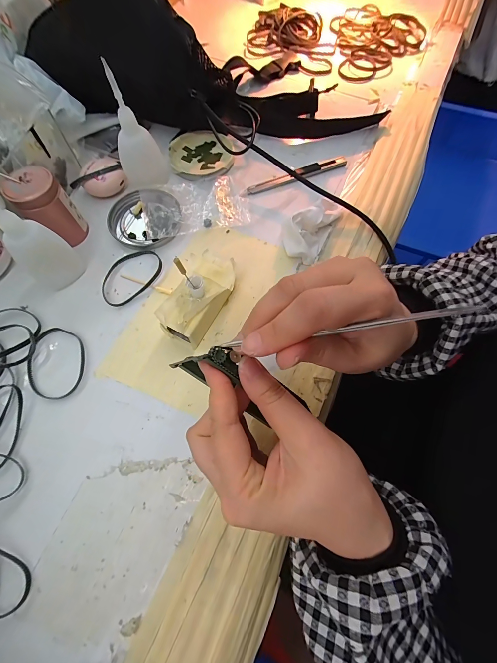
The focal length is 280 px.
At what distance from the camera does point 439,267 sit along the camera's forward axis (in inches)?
10.76

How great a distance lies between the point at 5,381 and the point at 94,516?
5.45 inches

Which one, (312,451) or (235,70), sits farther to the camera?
(235,70)

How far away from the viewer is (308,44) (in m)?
0.448

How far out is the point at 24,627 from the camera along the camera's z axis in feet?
0.612

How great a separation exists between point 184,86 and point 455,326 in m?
0.367

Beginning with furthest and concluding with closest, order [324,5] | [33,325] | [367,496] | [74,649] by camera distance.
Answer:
[324,5]
[33,325]
[74,649]
[367,496]

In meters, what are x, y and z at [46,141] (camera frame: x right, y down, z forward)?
(-0.213, -0.200, 0.293)

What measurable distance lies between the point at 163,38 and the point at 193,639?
1.762 feet

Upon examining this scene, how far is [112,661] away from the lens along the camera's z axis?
0.181 metres

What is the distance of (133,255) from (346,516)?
0.954ft

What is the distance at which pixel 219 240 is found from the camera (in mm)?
303

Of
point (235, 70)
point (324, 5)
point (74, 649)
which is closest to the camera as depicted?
point (74, 649)

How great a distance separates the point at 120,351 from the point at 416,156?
1.356 feet

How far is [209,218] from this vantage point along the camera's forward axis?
30.5 cm

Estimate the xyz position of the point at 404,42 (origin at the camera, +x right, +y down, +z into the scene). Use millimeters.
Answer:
(244, -453, 436)

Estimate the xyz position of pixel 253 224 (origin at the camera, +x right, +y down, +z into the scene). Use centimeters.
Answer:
(0.5, -12.0, 31.1)

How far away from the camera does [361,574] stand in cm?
14.6

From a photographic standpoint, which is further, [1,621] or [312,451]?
[1,621]

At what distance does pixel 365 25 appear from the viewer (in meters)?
0.463

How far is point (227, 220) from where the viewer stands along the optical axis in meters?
0.307

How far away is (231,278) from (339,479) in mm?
170

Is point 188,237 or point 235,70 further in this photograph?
point 235,70
